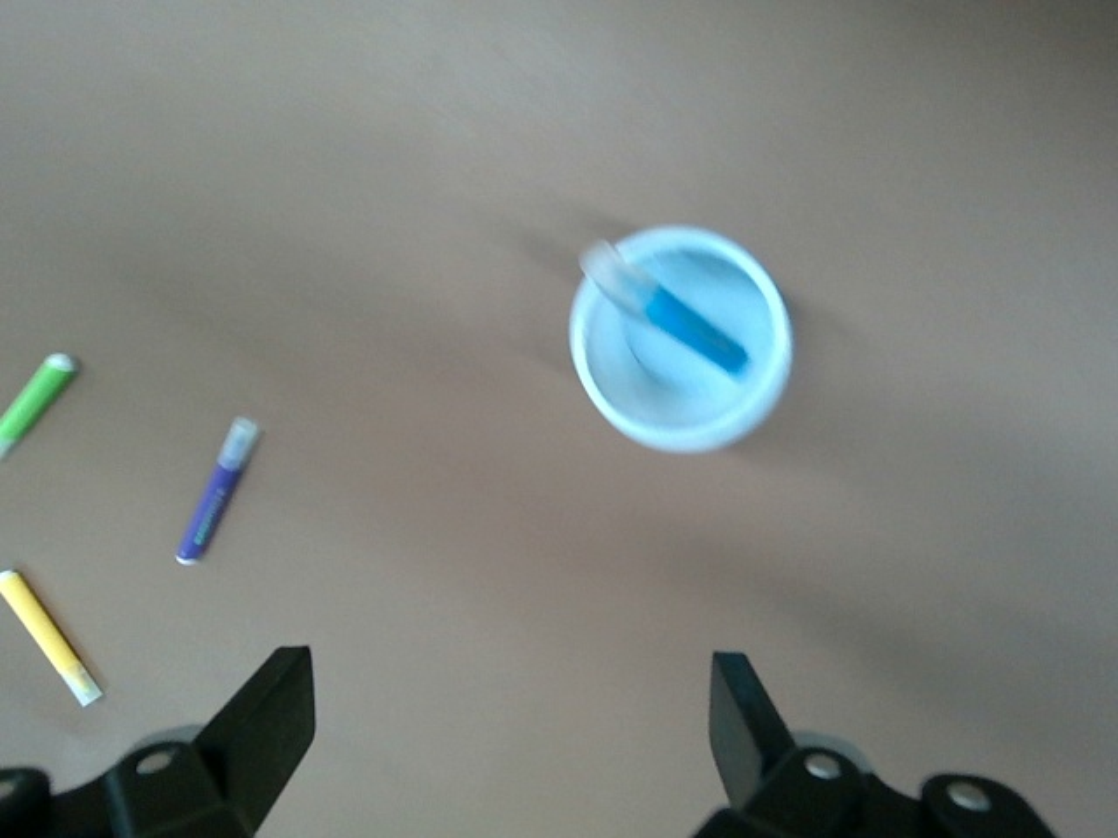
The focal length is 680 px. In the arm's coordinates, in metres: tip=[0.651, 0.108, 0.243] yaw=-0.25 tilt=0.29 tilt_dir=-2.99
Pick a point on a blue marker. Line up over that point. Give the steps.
Blue marker: at (631, 288)
Where the gripper would land: (653, 429)
Gap right in the picture ≈ 0.003 m
Gap up in the picture ≈ 0.084 m
Picture right, in the arm's axes = (cos(yaw), sin(yaw)) = (cos(-0.25), sin(-0.25)) = (0.969, -0.247)
Picture up, in the arm's axes = (-sin(yaw), cos(yaw)) = (0.247, 0.969)
Move = gap right × picture right + gap up × picture up = 0.003 × (0.969, -0.247) + 0.084 × (0.247, 0.969) = (0.024, 0.081) m
Goal = tip + move = (0.651, 0.108) + (0.024, 0.081) = (0.675, 0.189) m
Distance to move = √(0.024² + 0.081²) = 0.084 m
Already lined up (within 0.02 m)? 0.084 ≥ 0.02, so no
